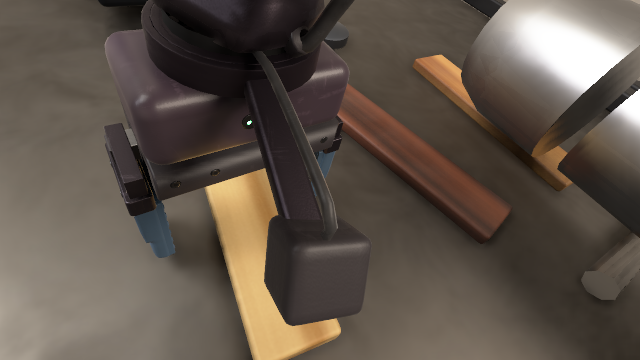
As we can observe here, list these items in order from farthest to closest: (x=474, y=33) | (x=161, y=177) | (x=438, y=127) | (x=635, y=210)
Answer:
(x=474, y=33) → (x=438, y=127) → (x=635, y=210) → (x=161, y=177)

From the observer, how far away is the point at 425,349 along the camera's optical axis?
20.3 centimetres

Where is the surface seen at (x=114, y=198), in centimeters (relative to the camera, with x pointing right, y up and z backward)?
(-14.0, -1.3, -22.7)

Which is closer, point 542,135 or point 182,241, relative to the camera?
point 182,241

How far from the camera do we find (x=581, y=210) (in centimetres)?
31.4

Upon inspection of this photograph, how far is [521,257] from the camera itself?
0.26 meters

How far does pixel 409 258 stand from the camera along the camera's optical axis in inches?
9.55

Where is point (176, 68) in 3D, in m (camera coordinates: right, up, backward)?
(-0.050, 0.039, -0.116)

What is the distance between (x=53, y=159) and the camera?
0.24 meters

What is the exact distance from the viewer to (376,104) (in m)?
0.36

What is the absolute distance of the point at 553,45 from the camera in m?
0.23

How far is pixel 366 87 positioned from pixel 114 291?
0.30m

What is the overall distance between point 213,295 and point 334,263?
0.460 ft

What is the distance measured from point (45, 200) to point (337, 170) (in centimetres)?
20.6

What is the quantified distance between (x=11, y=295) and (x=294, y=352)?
154mm

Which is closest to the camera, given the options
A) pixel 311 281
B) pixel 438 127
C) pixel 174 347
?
pixel 311 281

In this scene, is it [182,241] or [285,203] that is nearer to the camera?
[285,203]

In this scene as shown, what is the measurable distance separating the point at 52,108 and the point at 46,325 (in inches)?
6.98

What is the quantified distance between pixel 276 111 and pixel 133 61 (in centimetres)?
5.9

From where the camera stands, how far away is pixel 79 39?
0.33 metres

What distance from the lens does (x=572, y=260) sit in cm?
27.3

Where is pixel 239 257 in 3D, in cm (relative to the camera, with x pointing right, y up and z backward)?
(-4.9, -4.7, -20.4)
